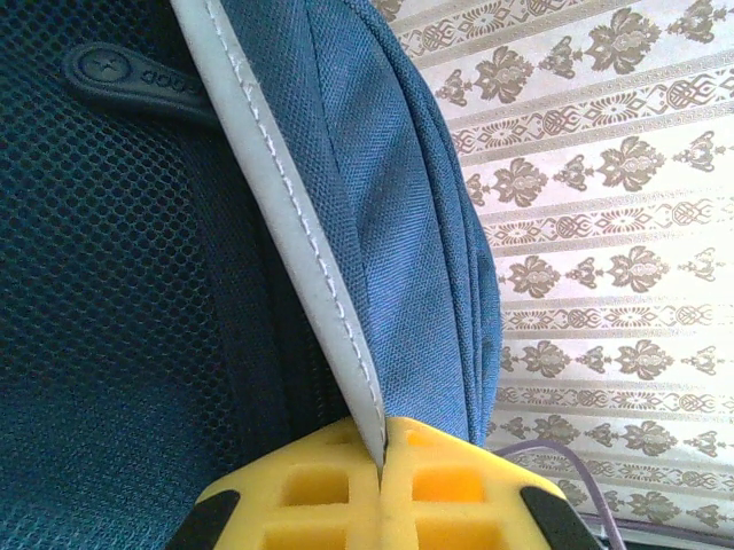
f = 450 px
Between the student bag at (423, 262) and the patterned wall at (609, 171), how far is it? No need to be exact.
Just about 0.54m.

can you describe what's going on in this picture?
a yellow gripper is closed around a pale grey strip with white stitching on a blue fabric bag. the bag has dark mesh and a zipper pull on the left. behind it there's a cream surface with brownish ornamental patterns in bands.

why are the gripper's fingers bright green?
they're not green, they're yellow

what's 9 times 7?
63

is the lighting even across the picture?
no, the right side is quite bright while the mesh on the left is much darker.

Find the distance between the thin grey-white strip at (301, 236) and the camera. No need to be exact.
The thin grey-white strip at (301, 236) sits about 0.08m away.

